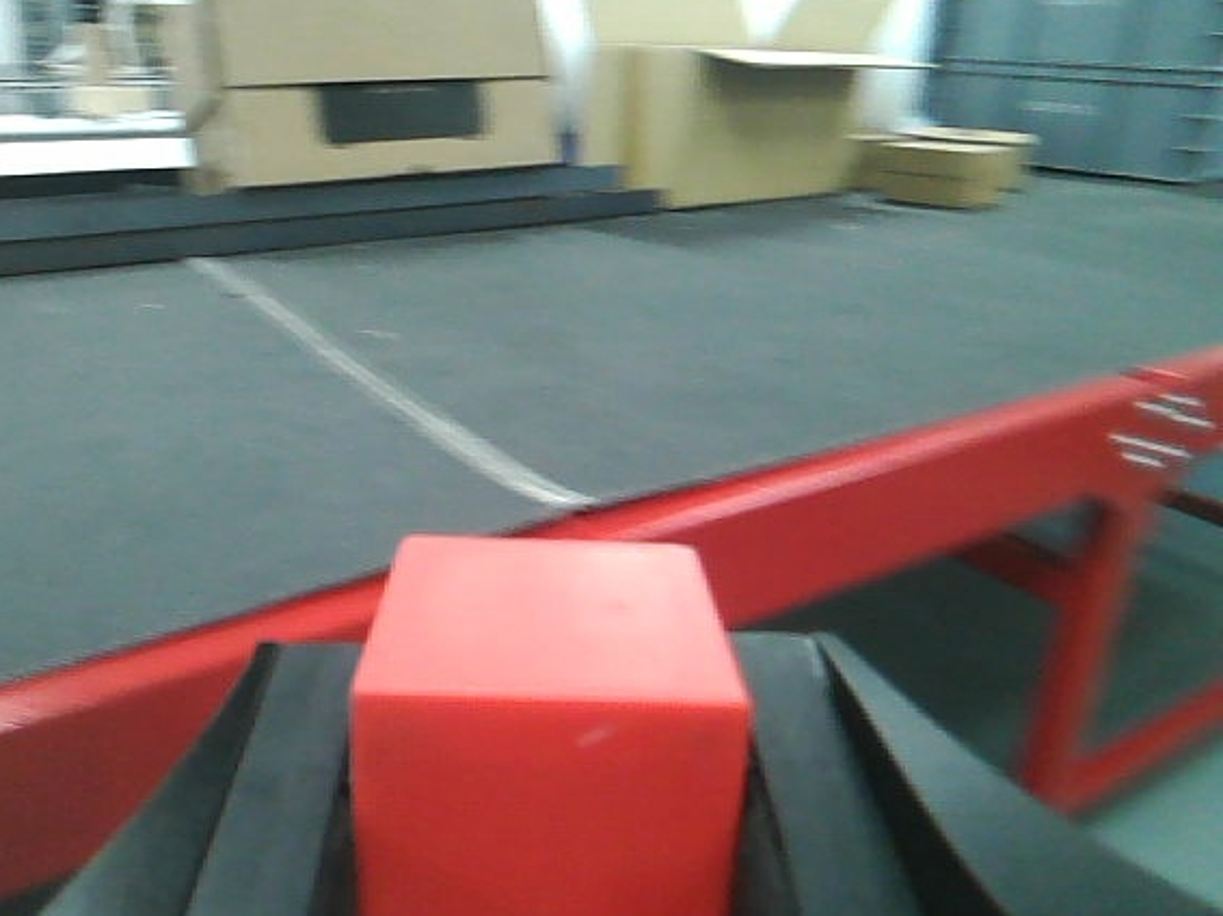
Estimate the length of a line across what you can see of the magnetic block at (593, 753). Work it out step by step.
Physical span ≈ 3.3 cm
Opposite edges: (351, 753), (748, 753)
Span in pixels = 748 - 351 = 397 px
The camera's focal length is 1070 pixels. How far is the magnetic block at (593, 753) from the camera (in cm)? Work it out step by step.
Depth = focal length * physical span / span in pixels = 1070 * 3.3 / 397 = 8.9 cm
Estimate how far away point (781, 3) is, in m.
2.36
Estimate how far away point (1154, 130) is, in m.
2.38
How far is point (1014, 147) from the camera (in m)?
2.12
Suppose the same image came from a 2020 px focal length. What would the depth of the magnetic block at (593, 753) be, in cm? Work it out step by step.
Depth = focal length * physical span / span in pixels = 2020 * 3.3 / 397 = 16.8 cm
